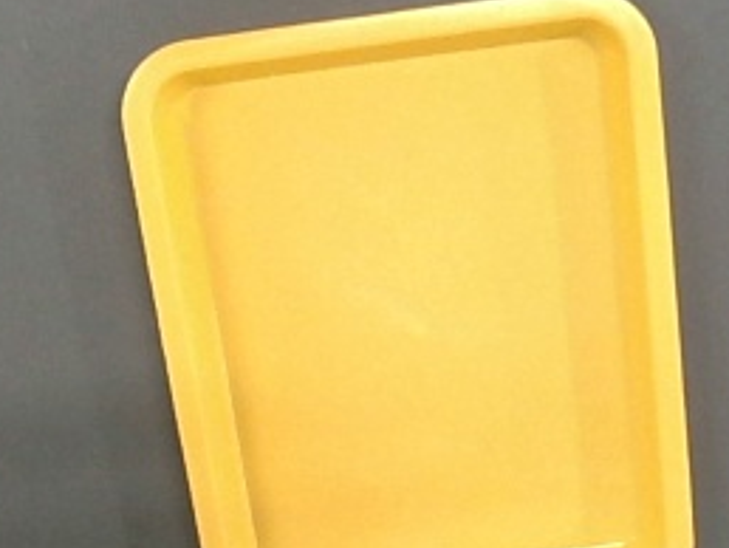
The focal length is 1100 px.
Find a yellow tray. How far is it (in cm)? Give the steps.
Pixel: (405, 216)
Edges: (166, 355), (673, 289)
Size in the image = √((673 − 166)² + (355 − 289)²) = 511 px
True size ≈ 26.3 cm
Depth = focal length × true size / size in the image = 1100 × 26.3 / 511 = 56.6 cm
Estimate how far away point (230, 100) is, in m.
0.563
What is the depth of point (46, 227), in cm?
58.2
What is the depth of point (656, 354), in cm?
57.1
